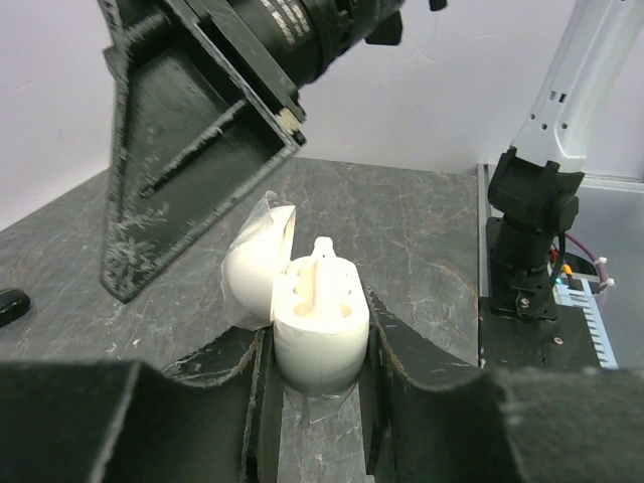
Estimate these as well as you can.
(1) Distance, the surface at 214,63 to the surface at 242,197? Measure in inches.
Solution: It comes to 1.8 inches.
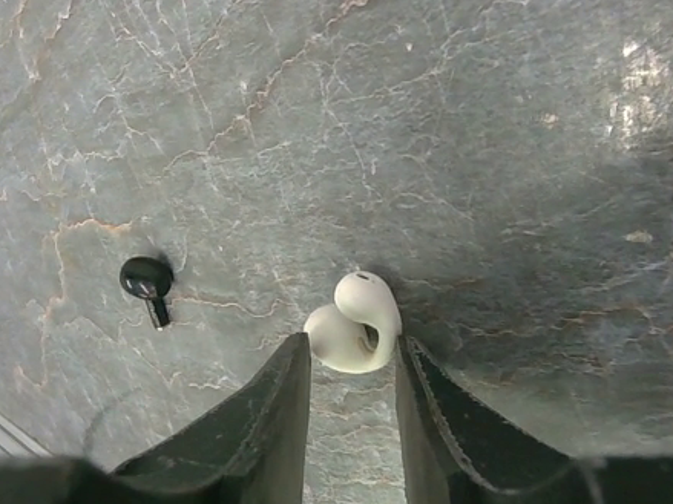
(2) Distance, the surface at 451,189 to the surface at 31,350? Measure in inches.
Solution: It comes to 13.0 inches.
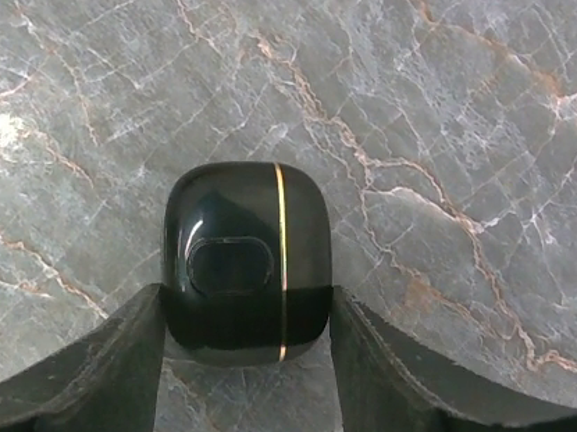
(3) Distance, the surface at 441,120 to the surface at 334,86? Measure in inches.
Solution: It comes to 1.4 inches.
